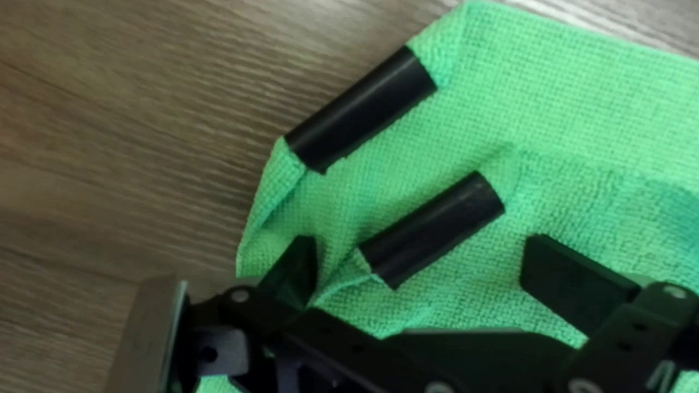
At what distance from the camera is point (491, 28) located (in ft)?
0.418

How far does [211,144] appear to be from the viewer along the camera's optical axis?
5.64 inches

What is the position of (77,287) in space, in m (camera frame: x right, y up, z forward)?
(-0.107, -0.036, 0.158)

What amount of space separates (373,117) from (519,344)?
78 mm

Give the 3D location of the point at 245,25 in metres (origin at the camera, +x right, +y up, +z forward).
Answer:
(-0.035, 0.057, 0.134)

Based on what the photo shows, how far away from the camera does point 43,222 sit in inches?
5.98

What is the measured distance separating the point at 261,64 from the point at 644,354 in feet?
0.425

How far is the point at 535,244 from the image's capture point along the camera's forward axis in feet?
0.453

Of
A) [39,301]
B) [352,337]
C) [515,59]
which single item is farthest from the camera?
[39,301]

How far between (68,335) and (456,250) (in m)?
0.158

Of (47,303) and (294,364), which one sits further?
(47,303)

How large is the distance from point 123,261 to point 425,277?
0.115 meters

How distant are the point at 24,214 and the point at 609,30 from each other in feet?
0.710

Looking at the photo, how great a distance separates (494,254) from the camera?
0.146 metres

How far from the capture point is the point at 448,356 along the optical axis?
0.085 m

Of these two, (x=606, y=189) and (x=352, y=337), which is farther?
(x=606, y=189)

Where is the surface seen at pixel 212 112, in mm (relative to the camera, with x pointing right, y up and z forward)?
(-48, 29, 141)

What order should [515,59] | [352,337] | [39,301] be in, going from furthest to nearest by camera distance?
[39,301] > [515,59] > [352,337]

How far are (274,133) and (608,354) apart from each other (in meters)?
0.113

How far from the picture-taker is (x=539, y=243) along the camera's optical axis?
0.136m

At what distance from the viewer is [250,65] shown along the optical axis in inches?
5.38

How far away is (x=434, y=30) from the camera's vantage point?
0.409ft

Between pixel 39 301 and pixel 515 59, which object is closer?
pixel 515 59
